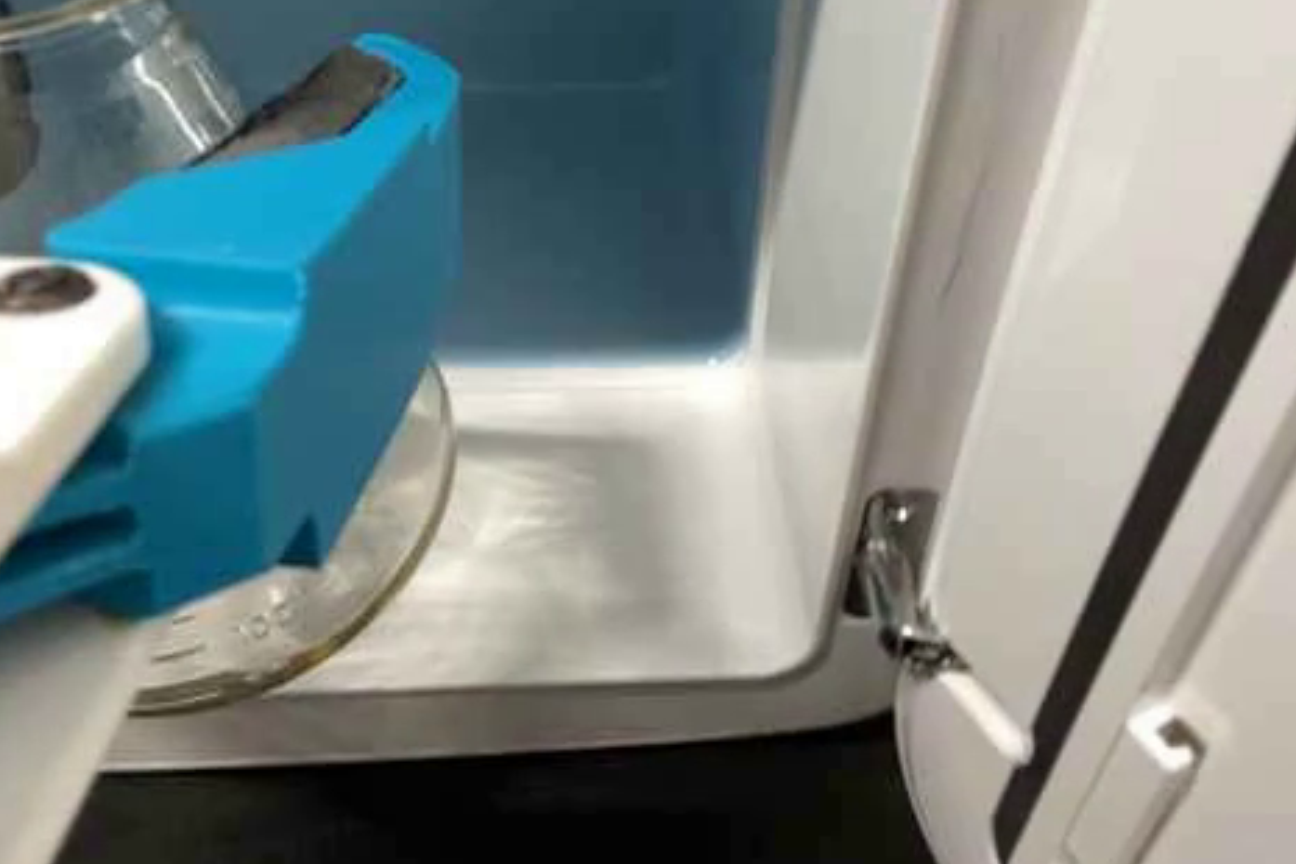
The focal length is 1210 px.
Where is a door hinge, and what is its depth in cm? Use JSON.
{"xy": [898, 514], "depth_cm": 19.6}
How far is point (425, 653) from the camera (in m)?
0.225
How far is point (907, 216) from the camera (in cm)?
16.0
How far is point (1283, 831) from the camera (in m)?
0.145
